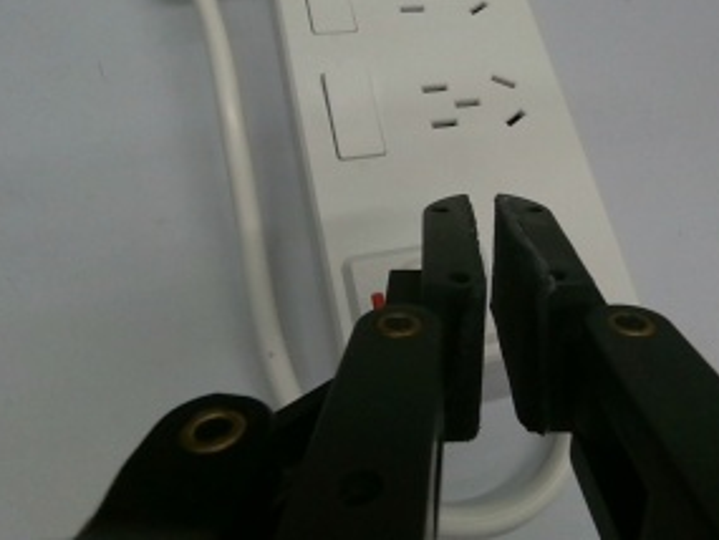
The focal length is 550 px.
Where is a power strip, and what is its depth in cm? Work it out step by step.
Location: (430, 104)
Edges: (303, 146), (561, 96)
Span in pixels = √((561 − 303)² + (146 − 96)²) = 263 px
Physical span ≈ 8.4 cm
Depth = focal length × physical span / span in pixels = 550 × 8.4 / 263 = 17.6 cm
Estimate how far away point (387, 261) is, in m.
0.145
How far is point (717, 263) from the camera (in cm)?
19.8
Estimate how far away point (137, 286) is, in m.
0.153
